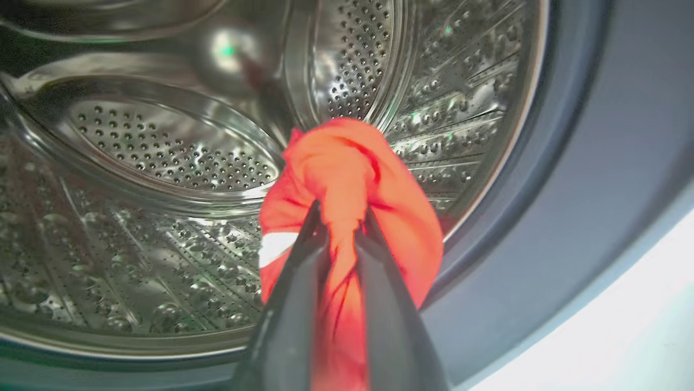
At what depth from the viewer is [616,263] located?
0.448 feet

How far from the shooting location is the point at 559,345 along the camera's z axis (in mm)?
206

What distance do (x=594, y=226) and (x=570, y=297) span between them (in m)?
0.045

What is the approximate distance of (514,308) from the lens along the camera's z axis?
6.96 inches

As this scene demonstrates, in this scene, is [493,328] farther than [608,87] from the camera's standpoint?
Yes

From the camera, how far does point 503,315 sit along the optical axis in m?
0.180

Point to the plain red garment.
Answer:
[347, 168]

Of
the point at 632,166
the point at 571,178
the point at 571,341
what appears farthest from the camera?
the point at 571,341

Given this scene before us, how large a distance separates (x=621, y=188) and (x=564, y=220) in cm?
3.8

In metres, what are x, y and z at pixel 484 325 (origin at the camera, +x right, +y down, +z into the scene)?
(0.099, 0.096, 0.185)

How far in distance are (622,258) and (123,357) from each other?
0.285 m

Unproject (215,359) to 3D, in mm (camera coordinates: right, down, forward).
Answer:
(-93, 123, 188)

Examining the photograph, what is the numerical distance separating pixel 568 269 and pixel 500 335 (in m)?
0.061

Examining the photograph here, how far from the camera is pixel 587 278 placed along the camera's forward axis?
0.148 meters

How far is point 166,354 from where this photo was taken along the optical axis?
0.561 ft

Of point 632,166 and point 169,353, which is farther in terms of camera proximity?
point 169,353

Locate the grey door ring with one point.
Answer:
[570,163]

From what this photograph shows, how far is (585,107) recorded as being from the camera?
0.145m

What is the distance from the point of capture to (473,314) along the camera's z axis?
0.637 feet

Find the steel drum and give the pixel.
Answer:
[163,152]
